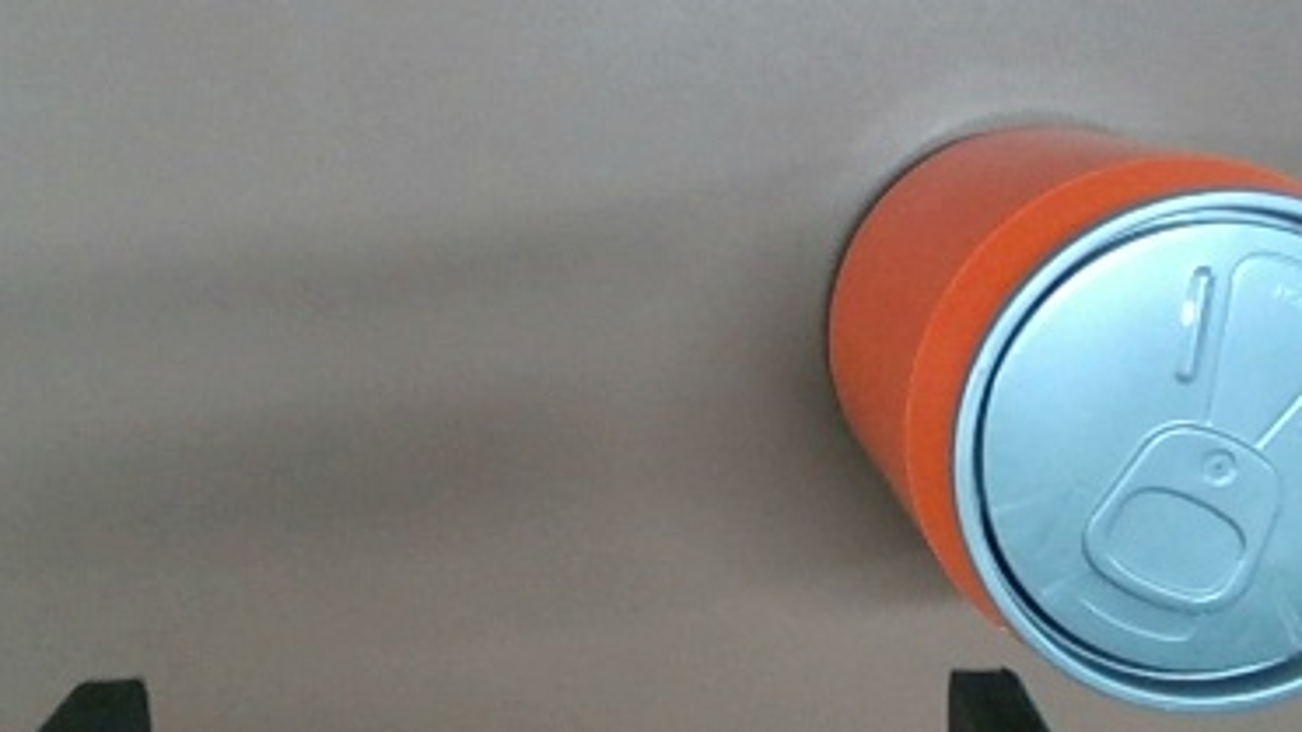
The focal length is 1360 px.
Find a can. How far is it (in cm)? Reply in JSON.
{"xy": [1167, 404], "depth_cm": 41.5}
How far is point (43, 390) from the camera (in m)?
0.616
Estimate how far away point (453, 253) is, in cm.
61.1
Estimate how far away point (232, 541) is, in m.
0.625
